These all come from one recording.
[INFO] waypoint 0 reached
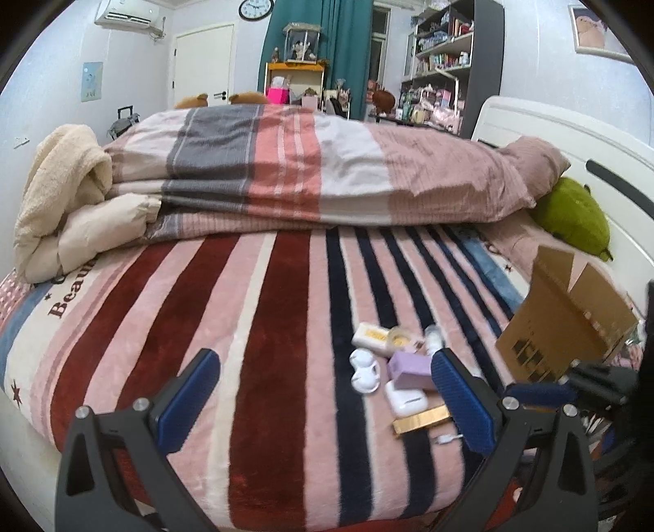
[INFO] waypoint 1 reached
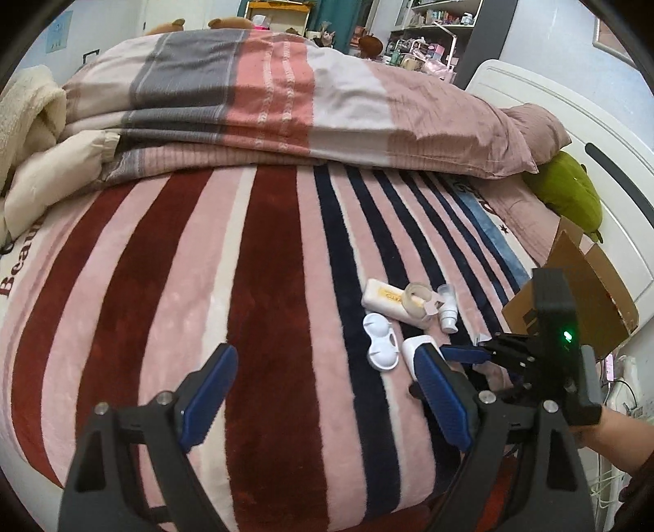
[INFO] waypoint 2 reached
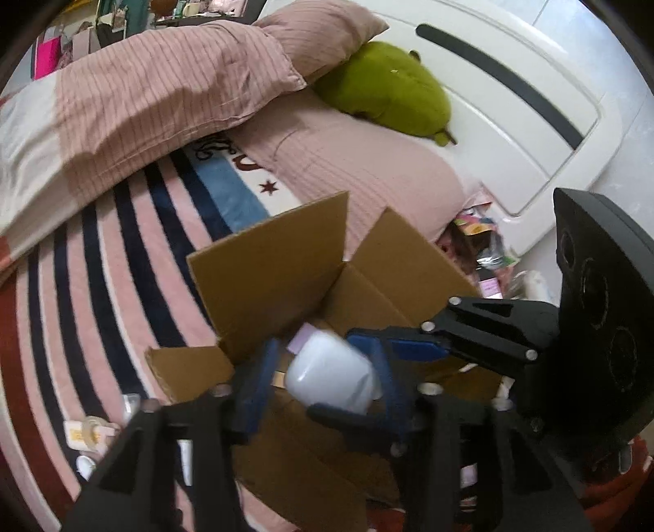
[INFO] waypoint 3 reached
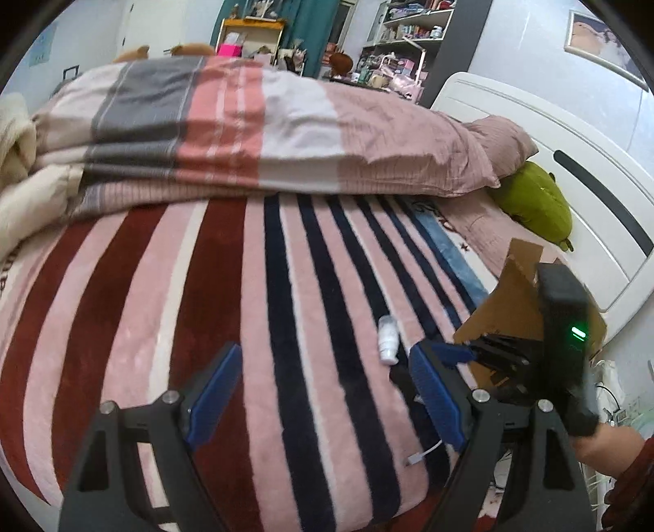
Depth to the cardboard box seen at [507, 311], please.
Approximately 24.2cm.

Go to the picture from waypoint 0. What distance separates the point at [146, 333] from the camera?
Approximately 27.6cm.

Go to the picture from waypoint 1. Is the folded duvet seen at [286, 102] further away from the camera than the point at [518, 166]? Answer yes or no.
No.

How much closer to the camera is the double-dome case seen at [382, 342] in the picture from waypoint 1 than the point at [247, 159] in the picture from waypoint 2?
20.4cm.

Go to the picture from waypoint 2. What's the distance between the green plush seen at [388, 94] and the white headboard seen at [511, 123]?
Approximately 31.4cm.

